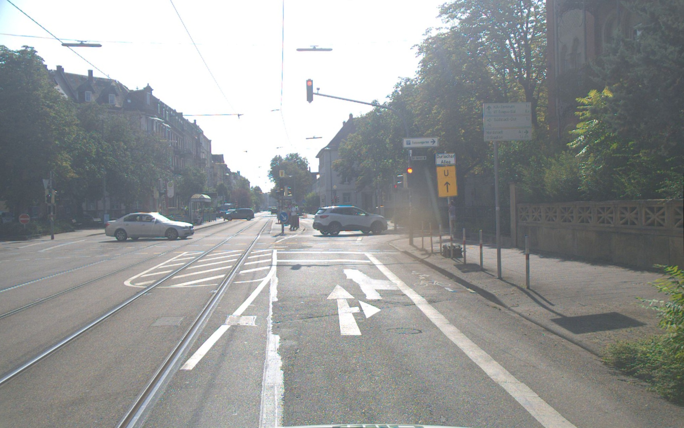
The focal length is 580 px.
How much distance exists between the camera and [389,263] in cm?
1671

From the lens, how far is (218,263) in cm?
1654

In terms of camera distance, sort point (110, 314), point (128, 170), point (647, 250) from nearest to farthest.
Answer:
point (110, 314) → point (647, 250) → point (128, 170)

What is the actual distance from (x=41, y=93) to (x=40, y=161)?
4.85 meters

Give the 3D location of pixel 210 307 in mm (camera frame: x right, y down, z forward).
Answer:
(-2177, 1472, 9118)

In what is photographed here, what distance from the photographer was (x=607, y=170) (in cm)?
1465

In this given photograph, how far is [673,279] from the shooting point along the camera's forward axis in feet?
17.8

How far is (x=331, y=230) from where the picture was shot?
32.8 meters

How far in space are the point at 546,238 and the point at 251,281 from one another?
9.14 metres

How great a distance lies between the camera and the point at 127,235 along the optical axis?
31.7 metres

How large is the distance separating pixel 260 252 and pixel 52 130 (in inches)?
1193

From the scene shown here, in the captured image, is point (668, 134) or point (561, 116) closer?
point (668, 134)

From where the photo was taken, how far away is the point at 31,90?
41845 millimetres

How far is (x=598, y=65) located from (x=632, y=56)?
1111 mm

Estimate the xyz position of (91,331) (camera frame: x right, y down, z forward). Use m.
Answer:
(-3.32, 1.49, 7.44)

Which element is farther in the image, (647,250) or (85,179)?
(85,179)

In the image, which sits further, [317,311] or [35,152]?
[35,152]

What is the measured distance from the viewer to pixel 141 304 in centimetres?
948

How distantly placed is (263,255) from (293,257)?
1.17 metres

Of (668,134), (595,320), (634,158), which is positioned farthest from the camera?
(634,158)

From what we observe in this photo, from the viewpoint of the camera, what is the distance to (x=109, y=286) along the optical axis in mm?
11958

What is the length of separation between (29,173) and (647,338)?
146 ft

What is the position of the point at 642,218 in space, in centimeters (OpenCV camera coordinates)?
(639, 17, 1246)
